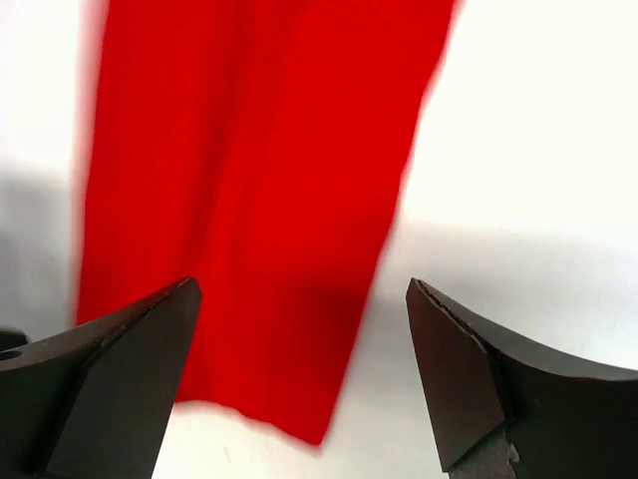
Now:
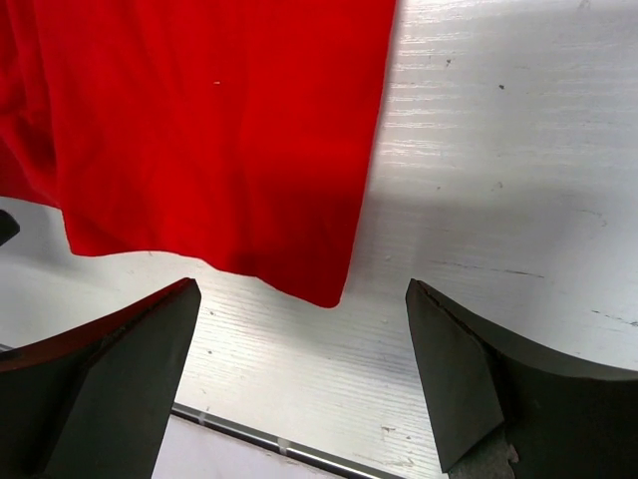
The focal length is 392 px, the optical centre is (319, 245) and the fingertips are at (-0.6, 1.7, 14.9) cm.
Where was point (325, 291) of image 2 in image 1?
[314, 423]
